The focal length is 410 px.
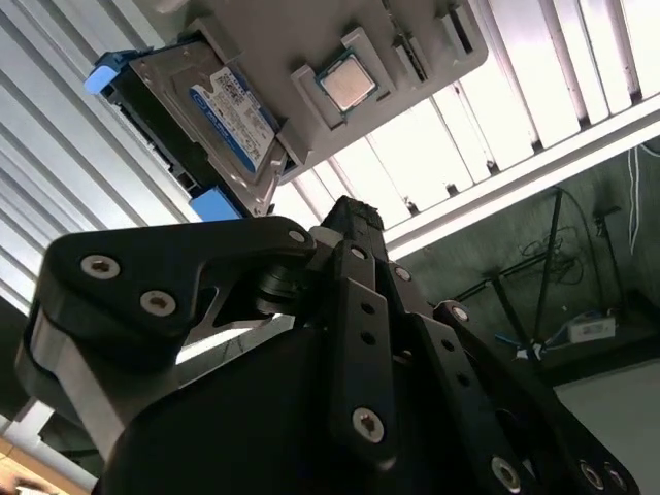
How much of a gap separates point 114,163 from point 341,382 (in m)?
0.39

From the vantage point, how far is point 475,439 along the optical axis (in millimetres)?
69

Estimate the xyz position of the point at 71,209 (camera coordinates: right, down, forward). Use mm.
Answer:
(-259, -36, 410)

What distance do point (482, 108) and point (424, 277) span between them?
3.790 ft

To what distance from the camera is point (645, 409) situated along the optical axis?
1483mm

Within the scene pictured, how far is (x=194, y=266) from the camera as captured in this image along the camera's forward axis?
84 mm

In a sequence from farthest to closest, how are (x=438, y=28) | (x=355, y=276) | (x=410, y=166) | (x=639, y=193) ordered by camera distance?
(x=639, y=193) → (x=410, y=166) → (x=438, y=28) → (x=355, y=276)

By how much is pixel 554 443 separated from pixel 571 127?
0.34 meters

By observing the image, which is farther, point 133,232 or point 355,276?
point 355,276

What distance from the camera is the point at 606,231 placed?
1.30m

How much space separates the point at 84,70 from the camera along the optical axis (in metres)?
0.34

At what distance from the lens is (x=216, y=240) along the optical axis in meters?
0.09

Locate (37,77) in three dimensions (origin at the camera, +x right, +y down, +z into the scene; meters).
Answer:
(-0.247, -0.143, 0.344)

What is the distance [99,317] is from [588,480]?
92 mm

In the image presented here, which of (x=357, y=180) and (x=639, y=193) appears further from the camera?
(x=639, y=193)

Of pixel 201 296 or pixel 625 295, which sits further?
pixel 625 295

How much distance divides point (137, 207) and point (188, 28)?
19.3 cm

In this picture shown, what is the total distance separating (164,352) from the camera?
69mm

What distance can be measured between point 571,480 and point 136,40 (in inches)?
15.02

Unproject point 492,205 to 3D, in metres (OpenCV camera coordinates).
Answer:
(0.154, -0.038, 0.384)

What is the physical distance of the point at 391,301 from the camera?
0.11 metres

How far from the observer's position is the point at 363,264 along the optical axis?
0.383 ft

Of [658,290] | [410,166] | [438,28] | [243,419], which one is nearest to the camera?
[243,419]
